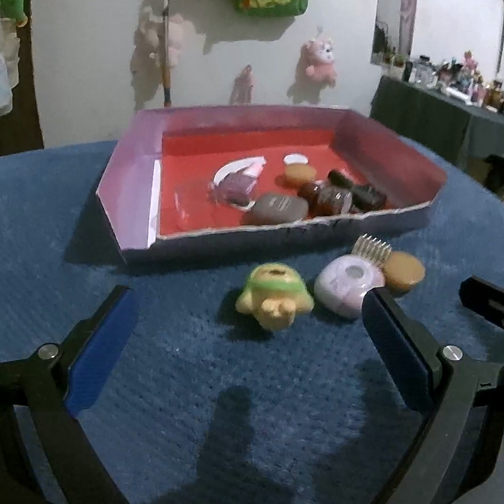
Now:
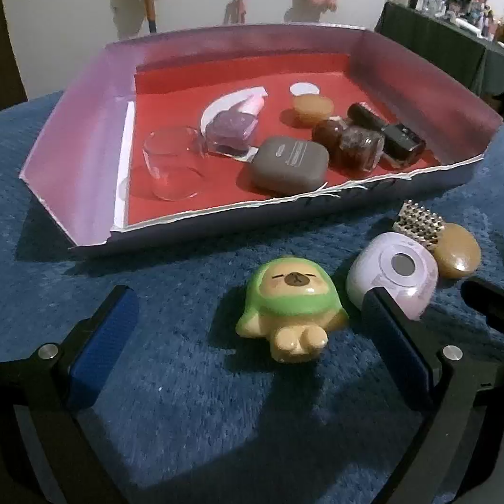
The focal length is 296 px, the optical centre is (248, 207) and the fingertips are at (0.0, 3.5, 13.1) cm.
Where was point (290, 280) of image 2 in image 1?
[273, 273]
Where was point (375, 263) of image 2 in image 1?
[333, 270]
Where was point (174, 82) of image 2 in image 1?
[192, 147]
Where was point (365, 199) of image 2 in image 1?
[331, 234]
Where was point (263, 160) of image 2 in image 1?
[259, 207]
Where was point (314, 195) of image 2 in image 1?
[291, 226]
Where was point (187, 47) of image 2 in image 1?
[204, 120]
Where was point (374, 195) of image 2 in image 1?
[338, 231]
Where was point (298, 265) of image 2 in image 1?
[279, 267]
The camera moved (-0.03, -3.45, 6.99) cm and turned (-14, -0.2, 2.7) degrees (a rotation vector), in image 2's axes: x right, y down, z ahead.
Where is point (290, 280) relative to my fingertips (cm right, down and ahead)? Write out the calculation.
In image 1: (273, 273)
Lens distortion: small
Without the rotation = (273, 273) rotated by (14, 0.2, -2.7) degrees = (275, 198)
Disparity in y = 198 - 280 = -82 px
Pixels from centre = 198 - 207 = -9 px
Depth = (focal length * move down - pixels from centre * move ahead) / disparity = (296 * (-3.45) - (-9) * 6.99) / (-82) = (-1021.2 - (-62.91)) / (-82) = -958.29 / (-82) = 11.7 cm
Right of the camera = (x - centre x) * depth / focal length = (290 - 248) * 11.7 / 296 = 1.7 cm
Down from the camera = (y - centre y) * depth / focal length = (280 - 207) * 11.7 / 296 = 2.9 cm
From the fingertips = (right, down, depth) - fingertips = (1.7, 2.9, 11.7) - (0.0, 3.5, 13.1) = (1.7, -0.6, -1.4) cm
Would the fingertips close on that exact spot? yes
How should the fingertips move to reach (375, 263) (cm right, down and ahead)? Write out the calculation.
In image 1: (333, 270)
Lens distortion: significant, but it mostly cancels in the depth
Without the rotation = (333, 270) rotated by (14, 0.2, -2.7) degrees = (334, 193)
Disparity in y = 193 - 263 = -70 px
Pixels from centre = 193 - 207 = -14 px
Depth = (focal length * move down - pixels from centre * move ahead) / disparity = (296 * (-3.45) - (-14) * 6.99) / (-70) = (-1021.2 - (-97.86)) / (-70) = -923.34 / (-70) = 13.2 cm
Right of the camera: about 6.2 cm
Down from the camera: about 2.7 cm
From the fingertips = (right, down, depth) - fingertips = (6.2, 2.7, 13.2) - (0.0, 3.5, 13.1) = (6.2, -0.8, 0.1) cm
Would the fingertips close on that exact spot? no
